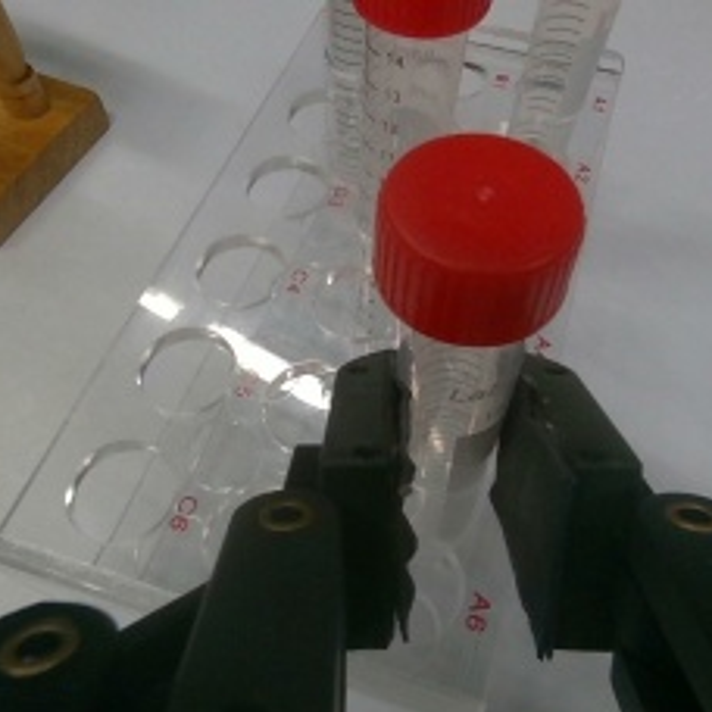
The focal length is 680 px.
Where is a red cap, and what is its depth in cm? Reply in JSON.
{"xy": [482, 210], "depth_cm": 5.4}
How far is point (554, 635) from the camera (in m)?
0.078
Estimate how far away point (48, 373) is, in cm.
20.1
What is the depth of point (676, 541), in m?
0.065
